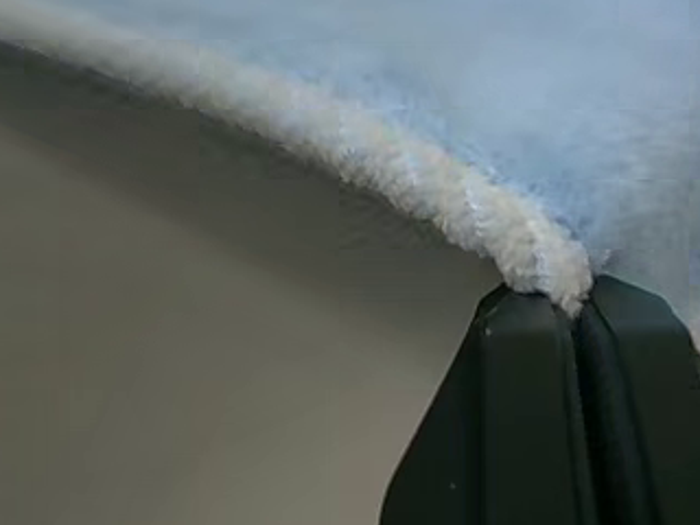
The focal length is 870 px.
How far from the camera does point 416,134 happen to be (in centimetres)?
10.2

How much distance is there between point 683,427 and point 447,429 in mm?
18

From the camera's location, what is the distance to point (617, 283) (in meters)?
0.09

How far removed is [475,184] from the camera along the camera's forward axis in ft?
0.30

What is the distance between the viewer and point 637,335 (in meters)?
0.07

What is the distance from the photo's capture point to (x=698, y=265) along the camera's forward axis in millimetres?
108

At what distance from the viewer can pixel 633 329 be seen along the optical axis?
0.241 ft

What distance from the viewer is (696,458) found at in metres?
0.06

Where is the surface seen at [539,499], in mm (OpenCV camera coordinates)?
(14, 17, 62)

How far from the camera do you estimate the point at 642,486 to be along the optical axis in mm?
61

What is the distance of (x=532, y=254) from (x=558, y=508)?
0.03m

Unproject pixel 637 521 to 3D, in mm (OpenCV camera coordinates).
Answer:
(21, 19, 61)

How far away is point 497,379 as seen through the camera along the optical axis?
0.07 m

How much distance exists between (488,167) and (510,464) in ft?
0.14

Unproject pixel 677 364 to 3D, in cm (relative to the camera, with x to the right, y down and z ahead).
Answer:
(2.7, 0.9, 7.0)
